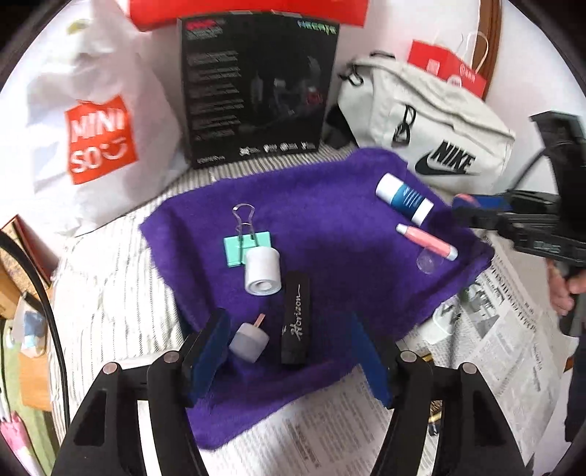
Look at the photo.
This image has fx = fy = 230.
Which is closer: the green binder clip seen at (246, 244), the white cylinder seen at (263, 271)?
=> It looks like the white cylinder is nearer.
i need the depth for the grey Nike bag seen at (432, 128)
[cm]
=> I'd estimate 26.1 cm.
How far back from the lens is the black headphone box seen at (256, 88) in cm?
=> Somewhere near 23.6 cm.
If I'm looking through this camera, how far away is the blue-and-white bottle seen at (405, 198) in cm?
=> About 24.8 cm.
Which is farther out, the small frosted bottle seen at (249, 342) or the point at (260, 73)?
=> That's the point at (260, 73).
